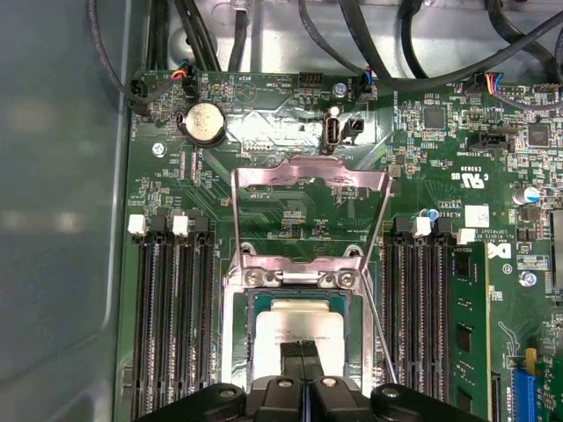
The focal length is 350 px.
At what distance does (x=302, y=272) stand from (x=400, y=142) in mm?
87

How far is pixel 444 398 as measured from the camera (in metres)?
0.17

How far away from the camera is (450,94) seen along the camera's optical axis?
7.48 inches

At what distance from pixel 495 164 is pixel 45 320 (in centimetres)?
21.9

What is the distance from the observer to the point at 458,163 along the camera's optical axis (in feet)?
0.61

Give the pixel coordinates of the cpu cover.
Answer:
[308,176]

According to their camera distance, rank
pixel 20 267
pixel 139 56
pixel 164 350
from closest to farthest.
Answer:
pixel 20 267, pixel 164 350, pixel 139 56

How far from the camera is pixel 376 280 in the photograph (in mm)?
178

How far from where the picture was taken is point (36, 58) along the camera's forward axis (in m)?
0.12

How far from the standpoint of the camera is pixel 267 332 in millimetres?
168

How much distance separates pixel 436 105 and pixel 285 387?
164mm

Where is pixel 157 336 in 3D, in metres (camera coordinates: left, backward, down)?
(0.060, -0.172, 0.060)

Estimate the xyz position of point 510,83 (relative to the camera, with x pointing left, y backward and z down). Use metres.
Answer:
(-0.130, -0.194, -0.074)

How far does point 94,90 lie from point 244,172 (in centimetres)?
8.2

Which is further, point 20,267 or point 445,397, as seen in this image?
point 445,397

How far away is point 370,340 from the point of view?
6.90 inches

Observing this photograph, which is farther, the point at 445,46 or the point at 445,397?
the point at 445,46

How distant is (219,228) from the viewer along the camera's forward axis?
0.589ft
